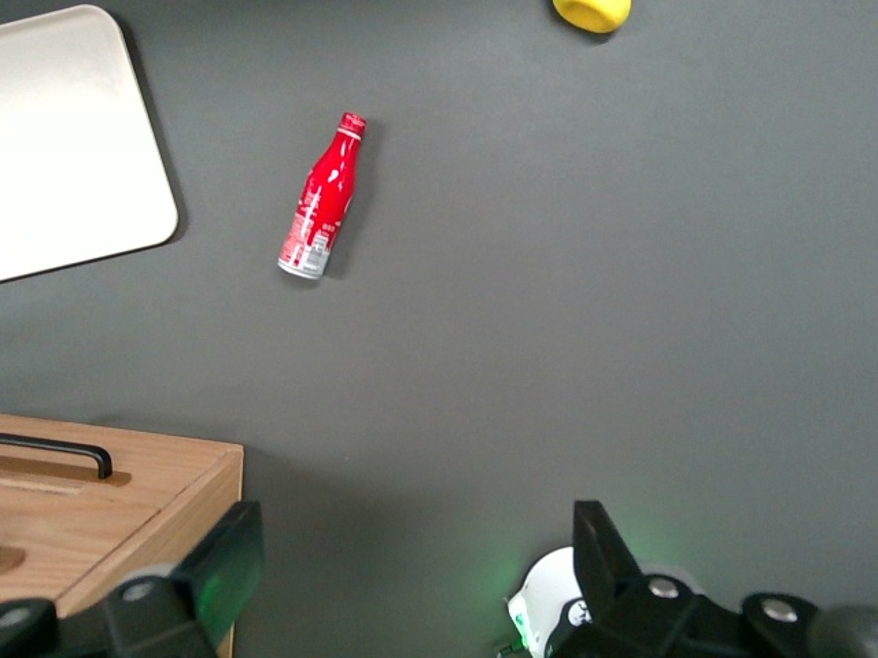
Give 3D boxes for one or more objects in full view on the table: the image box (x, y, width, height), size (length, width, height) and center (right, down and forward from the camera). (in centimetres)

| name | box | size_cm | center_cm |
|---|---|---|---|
| red bottle | [278, 112, 88, 168] | [18.7, 5.1, 4.6] | [-12.5, -15.1, 60.3] |

